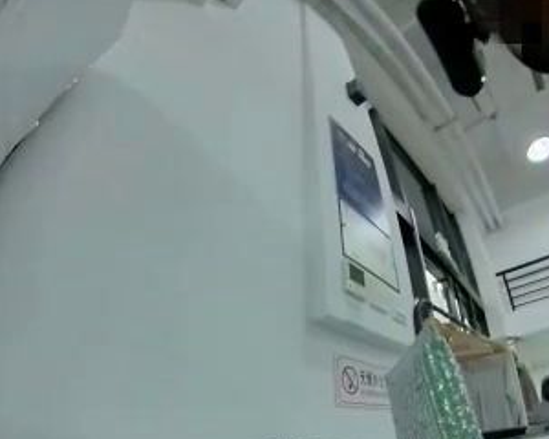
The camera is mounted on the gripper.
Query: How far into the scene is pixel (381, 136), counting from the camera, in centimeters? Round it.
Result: 348 cm
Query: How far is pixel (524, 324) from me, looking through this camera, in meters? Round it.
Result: 3.71 m
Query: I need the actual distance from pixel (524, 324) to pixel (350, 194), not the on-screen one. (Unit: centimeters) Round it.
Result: 543 cm
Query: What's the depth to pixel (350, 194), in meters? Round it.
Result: 0.91 m
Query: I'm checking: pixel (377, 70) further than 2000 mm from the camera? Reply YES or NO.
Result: YES
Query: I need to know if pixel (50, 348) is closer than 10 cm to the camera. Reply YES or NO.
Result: NO
